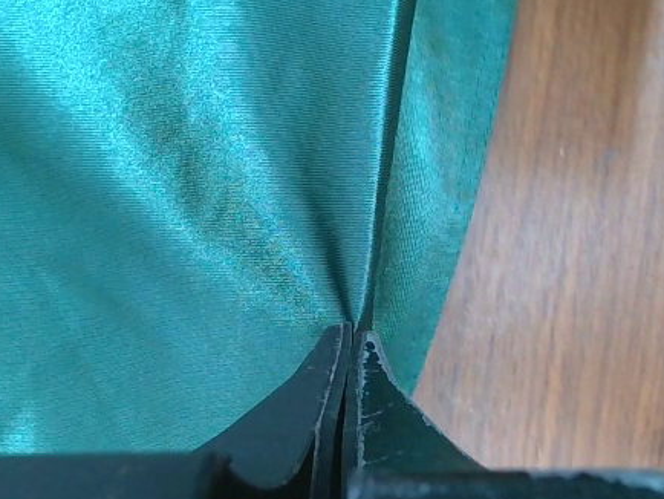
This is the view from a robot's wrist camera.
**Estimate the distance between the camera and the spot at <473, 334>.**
I'd estimate 6.9 inches.

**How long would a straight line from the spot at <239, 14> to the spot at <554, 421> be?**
That's roughly 5.9 inches.

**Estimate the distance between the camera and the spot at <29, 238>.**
Looks like 6.7 inches.

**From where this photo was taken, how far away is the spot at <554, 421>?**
It's roughly 7.1 inches from the lens.

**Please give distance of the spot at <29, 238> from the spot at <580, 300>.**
I get 6.3 inches.

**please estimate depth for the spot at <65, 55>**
It's 6.4 inches away.

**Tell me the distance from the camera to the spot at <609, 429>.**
Close to 7.1 inches.

